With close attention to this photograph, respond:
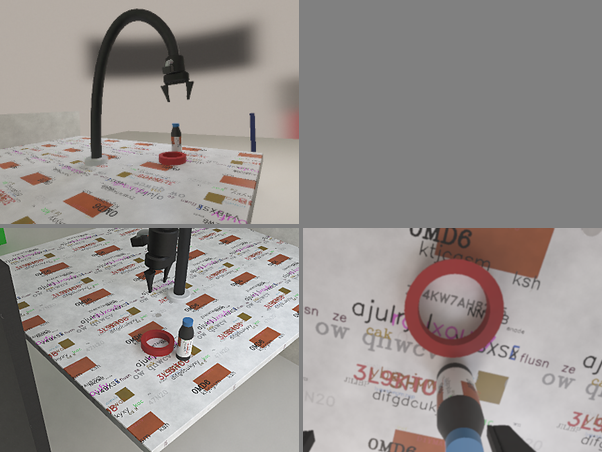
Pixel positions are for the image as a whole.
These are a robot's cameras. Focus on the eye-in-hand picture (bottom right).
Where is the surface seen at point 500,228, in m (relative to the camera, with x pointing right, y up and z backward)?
(0.049, 0.115, -0.302)

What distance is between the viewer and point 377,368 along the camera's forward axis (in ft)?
1.121

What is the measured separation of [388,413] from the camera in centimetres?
36.1

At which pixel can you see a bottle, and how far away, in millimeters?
(459,416), 242 millimeters

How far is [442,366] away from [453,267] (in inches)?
4.73

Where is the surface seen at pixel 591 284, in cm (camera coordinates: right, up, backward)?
(15.0, 6.0, -32.6)

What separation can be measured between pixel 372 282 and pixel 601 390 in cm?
30.3

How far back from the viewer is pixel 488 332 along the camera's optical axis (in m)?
0.310

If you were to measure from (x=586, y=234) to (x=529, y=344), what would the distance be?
12.7 centimetres

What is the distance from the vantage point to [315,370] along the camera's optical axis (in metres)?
0.338

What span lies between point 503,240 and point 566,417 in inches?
9.15

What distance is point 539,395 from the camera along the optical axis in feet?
1.192

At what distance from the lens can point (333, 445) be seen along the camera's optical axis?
0.372 m

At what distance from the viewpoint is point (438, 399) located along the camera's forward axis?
28.6cm

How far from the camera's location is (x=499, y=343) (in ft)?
1.116
